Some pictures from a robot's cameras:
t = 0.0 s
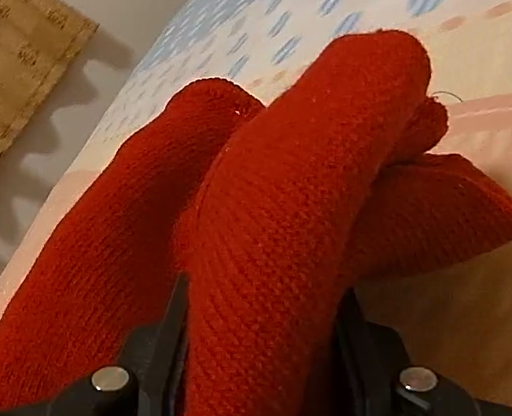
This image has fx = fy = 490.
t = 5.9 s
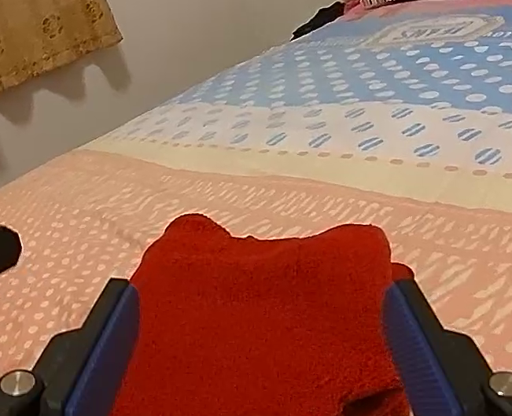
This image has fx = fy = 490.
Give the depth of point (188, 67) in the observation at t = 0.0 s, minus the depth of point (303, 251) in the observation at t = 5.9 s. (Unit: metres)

0.275m

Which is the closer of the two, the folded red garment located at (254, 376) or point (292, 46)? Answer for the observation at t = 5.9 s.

the folded red garment located at (254, 376)

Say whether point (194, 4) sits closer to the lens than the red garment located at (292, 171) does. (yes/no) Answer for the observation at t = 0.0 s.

no

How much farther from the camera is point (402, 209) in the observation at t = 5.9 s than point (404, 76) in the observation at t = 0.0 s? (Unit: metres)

0.315m

